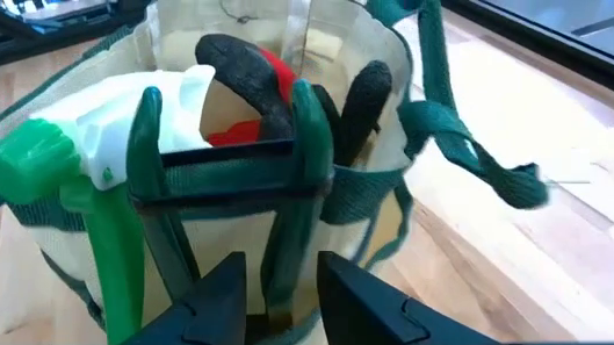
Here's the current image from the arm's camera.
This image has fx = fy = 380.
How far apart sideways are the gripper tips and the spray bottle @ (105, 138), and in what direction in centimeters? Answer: Should be 4.6 cm left.
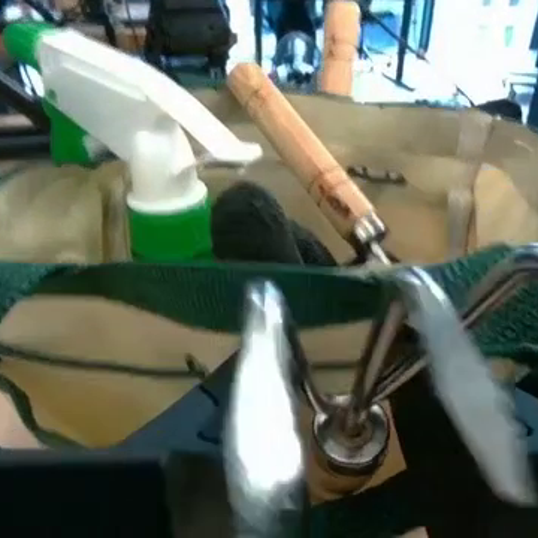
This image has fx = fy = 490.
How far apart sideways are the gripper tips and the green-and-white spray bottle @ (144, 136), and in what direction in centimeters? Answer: Should be 5.8 cm left.
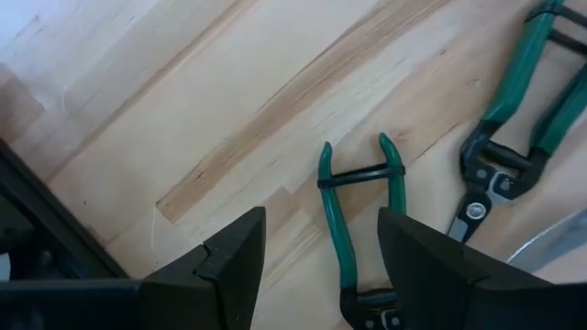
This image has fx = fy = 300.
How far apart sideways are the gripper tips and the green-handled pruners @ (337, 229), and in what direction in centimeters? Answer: Should be 1.4 cm right.
